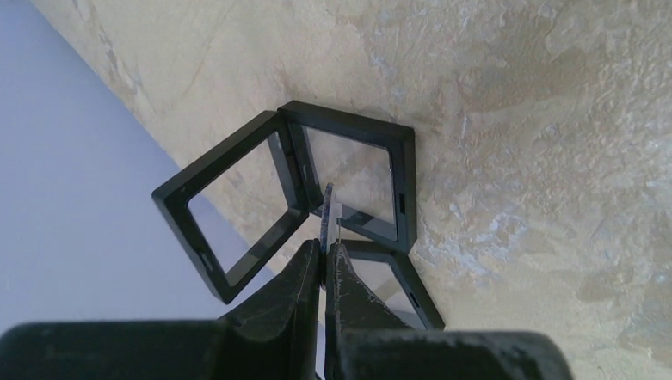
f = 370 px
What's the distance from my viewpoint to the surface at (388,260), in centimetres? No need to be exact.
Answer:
20 centimetres
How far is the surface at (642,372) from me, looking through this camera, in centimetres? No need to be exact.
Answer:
15 centimetres
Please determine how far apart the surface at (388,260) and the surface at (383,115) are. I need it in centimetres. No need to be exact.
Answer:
9 centimetres
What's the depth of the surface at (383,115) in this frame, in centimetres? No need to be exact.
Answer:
15 centimetres
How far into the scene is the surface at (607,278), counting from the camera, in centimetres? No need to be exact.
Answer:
13 centimetres
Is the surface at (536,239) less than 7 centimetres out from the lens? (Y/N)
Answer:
N
